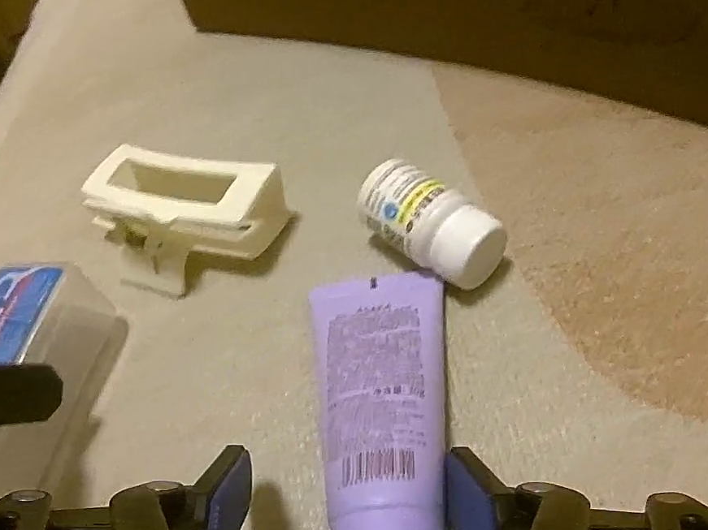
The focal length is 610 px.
Query: If someone viewed this photo upside down, would the small white bottle seen at x=426, y=220 look higher than the purple tube to them?
Result: no
Query: If y increases upward from the bottom of the image, is the y of the purple tube minus the y of the small white bottle seen at x=426, y=220 negative or positive?
Result: negative
